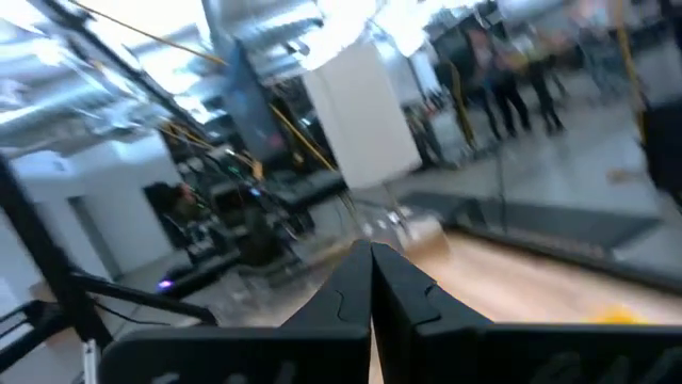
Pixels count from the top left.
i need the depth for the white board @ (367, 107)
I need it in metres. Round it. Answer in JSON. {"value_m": 0.6}
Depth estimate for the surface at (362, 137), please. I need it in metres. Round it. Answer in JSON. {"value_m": 0.6}
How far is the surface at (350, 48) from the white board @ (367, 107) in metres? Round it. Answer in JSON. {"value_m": 0.1}
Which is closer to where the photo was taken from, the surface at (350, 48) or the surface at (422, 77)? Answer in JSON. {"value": "surface at (350, 48)"}
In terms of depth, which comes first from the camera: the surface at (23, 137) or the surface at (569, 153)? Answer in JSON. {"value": "surface at (569, 153)"}
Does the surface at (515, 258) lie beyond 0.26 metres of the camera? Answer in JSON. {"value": true}
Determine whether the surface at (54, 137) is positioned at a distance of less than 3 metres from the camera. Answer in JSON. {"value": false}
